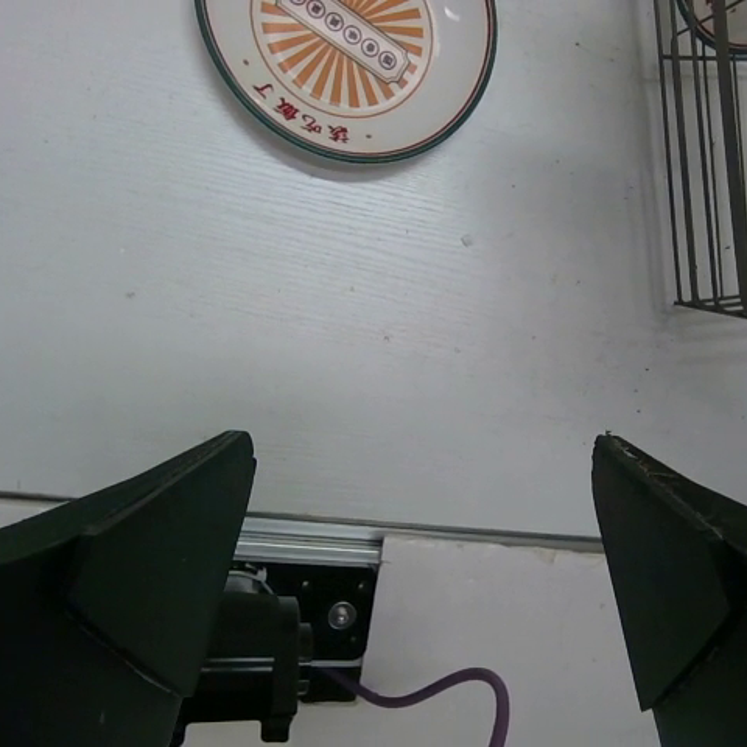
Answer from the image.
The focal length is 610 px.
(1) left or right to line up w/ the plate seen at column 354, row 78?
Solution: left
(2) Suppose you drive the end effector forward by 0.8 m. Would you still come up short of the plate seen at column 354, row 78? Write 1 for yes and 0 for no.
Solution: 0
